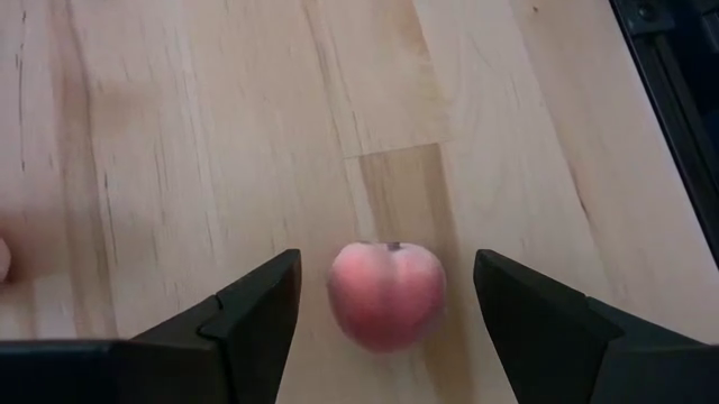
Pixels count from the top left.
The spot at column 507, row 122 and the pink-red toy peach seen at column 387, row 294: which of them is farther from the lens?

the spot at column 507, row 122

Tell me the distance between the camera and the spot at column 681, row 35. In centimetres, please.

approximately 16.1cm

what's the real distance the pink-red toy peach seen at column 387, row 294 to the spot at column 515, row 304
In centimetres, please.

approximately 3.2cm

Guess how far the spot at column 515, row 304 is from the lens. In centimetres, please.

approximately 8.4cm

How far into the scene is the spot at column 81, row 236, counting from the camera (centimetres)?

approximately 10.9cm

